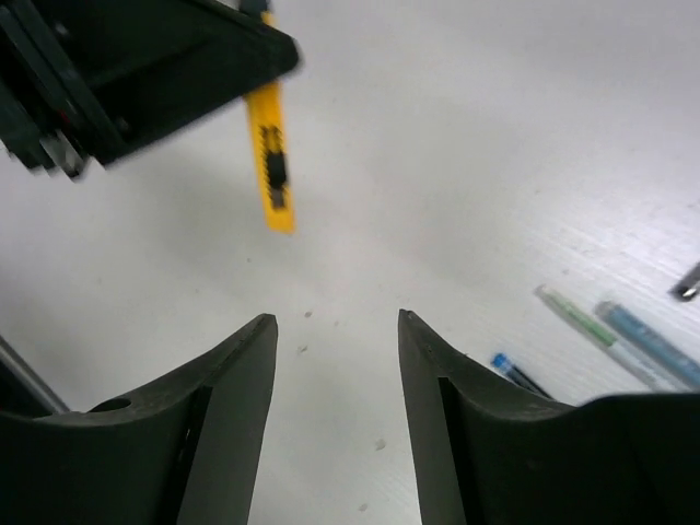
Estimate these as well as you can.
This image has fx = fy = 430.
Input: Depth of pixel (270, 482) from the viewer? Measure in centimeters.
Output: 33
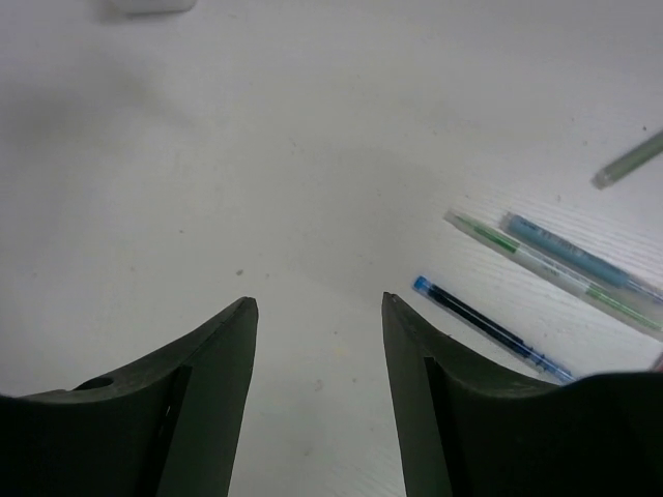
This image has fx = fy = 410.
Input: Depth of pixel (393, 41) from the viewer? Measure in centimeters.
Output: 34
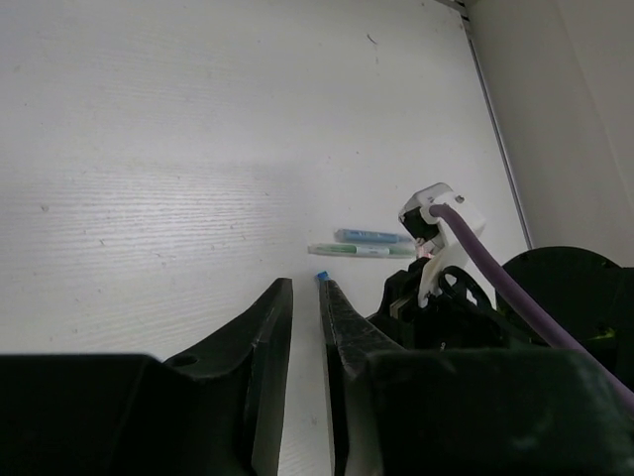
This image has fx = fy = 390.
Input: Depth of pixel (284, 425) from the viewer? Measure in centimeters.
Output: 32
